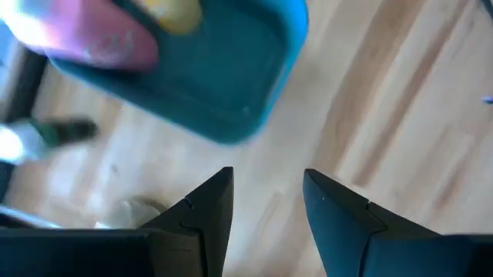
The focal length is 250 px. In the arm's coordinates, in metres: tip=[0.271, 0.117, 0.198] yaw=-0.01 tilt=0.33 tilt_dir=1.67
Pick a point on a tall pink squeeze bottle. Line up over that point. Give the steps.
Tall pink squeeze bottle: pixel (81, 31)
Spot straight below the gripper: (263, 153)
Error right in the picture ≈ -0.117 m
Error up in the picture ≈ 0.087 m
Picture right, in the arm's axes = (cos(yaw), sin(yaw)) = (cos(-0.01), sin(-0.01)) = (1.000, -0.010)
Picture up, in the arm's axes = (-sin(yaw), cos(yaw)) = (0.010, 1.000)
Move = error right × picture right + error up × picture up = -0.117 × (1.000, -0.010) + 0.087 × (0.010, 1.000) = (-0.116, 0.088) m
Target = tip + move = (0.271, 0.117) + (-0.116, 0.088) = (0.155, 0.205) m
Length of the move = √((-0.116)² + 0.088²) = 0.146 m
Lined up before moving (within 0.02 m)? 0.146 ≥ 0.02, so no
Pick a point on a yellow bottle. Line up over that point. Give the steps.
Yellow bottle: pixel (177, 14)
Spot straight below the gripper: (263, 153)
Error right in the picture ≈ -0.076 m
Error up in the picture ≈ 0.128 m
Picture right, in the arm's axes = (cos(yaw), sin(yaw)) = (cos(-0.01), sin(-0.01)) = (1.000, -0.010)
Picture up, in the arm's axes = (-sin(yaw), cos(yaw)) = (0.010, 1.000)
Move = error right × picture right + error up × picture up = -0.076 × (1.000, -0.010) + 0.128 × (0.010, 1.000) = (-0.075, 0.129) m
Target = tip + move = (0.271, 0.117) + (-0.075, 0.129) = (0.196, 0.246) m
Length of the move = √((-0.075)² + 0.129²) = 0.149 m
Lined up before moving (within 0.02 m)? 0.149 ≥ 0.02, so no
